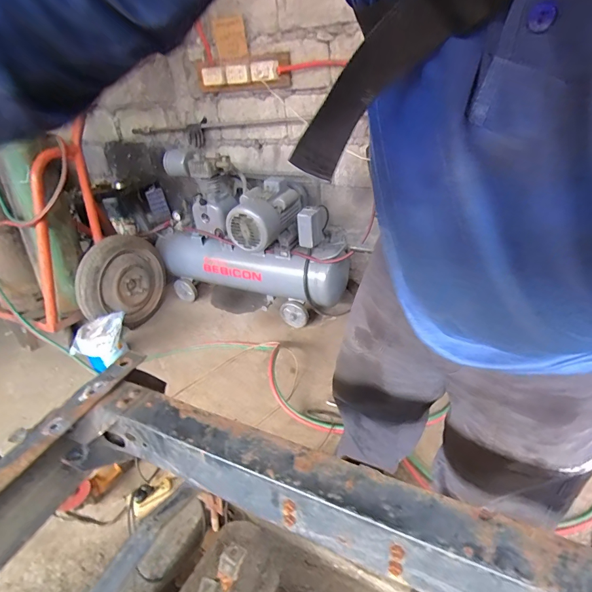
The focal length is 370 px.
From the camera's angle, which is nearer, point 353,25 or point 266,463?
point 266,463

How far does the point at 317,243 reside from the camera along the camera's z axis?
5.735 feet

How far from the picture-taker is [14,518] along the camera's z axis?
0.491 meters

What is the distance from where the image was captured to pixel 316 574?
104.4 centimetres

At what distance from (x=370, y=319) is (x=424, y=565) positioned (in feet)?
1.258

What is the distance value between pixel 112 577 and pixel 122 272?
5.649ft

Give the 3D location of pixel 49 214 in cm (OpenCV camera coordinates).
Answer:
(-109.9, -36.3, 164.3)

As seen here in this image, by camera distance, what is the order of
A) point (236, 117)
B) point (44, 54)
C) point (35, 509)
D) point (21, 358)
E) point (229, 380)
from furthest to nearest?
point (236, 117) > point (21, 358) > point (229, 380) > point (35, 509) > point (44, 54)

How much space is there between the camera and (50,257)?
5.562 ft

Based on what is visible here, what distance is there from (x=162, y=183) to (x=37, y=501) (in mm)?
2434

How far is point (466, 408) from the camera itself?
1.816ft

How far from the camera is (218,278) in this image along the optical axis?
7.371ft

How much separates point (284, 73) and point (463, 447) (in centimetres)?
185.6

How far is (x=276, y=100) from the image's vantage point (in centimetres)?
190.9

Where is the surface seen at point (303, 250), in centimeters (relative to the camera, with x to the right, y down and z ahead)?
(3.6, -22.1, 178.7)

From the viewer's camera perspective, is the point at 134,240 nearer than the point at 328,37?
No

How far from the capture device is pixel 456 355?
0.482m

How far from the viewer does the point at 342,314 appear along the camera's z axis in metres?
1.940

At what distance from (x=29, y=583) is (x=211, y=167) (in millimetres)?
1713

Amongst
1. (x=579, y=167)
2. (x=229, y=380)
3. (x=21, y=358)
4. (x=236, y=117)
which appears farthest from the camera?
(x=236, y=117)

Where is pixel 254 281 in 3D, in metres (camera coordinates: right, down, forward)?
(-0.219, -0.074, 1.943)

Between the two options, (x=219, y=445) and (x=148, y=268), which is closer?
(x=219, y=445)

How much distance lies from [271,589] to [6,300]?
1.750 metres
